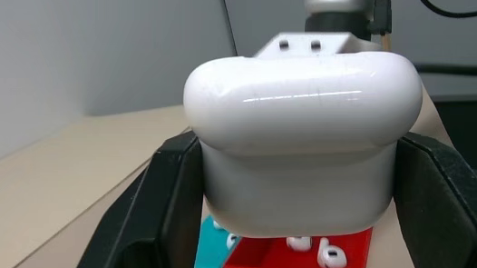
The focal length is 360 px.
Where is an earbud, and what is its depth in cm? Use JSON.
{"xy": [330, 255], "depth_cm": 21.2}
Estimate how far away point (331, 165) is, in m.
0.086
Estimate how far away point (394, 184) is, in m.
0.093
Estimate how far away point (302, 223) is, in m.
0.093
